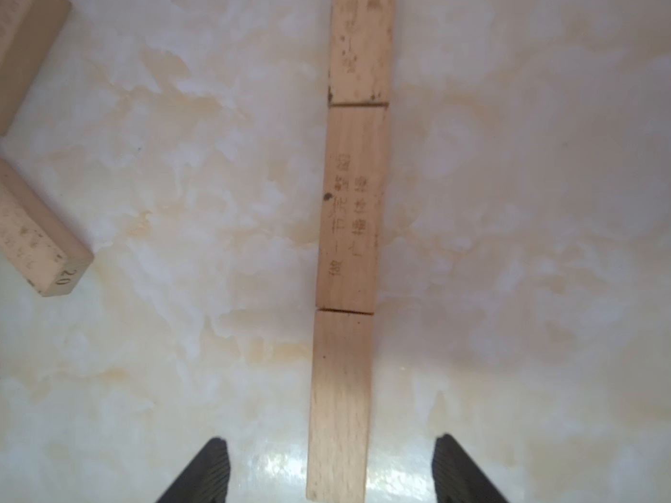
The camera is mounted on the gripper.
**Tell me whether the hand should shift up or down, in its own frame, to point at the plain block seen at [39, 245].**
up

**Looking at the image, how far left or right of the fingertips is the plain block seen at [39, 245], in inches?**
left: 5.5 inches

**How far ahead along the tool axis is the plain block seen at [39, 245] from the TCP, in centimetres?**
around 8.0 centimetres

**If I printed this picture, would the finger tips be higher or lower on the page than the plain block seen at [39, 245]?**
lower

